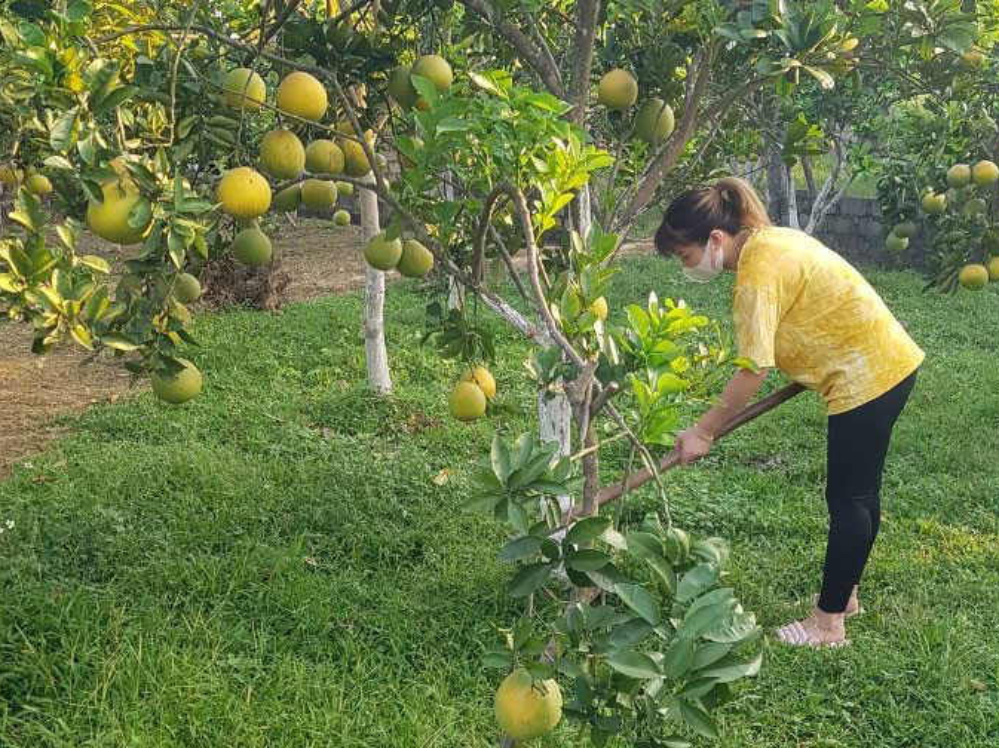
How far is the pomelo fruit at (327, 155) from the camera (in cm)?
230.7
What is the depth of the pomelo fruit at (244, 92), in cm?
219.3
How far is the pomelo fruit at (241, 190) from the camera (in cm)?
197.7
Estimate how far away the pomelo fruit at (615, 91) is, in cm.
269.7
